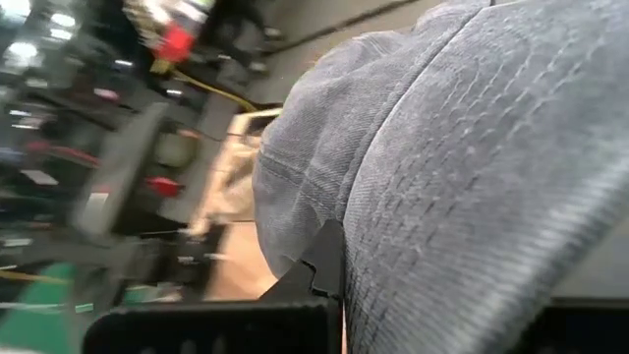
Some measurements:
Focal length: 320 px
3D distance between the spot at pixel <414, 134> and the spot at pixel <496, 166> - 2.4 cm
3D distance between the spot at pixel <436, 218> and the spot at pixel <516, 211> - 1.5 cm
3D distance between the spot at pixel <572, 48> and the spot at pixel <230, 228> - 70.5 cm
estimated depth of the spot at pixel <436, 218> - 6.7 cm
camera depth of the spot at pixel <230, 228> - 70.8 cm
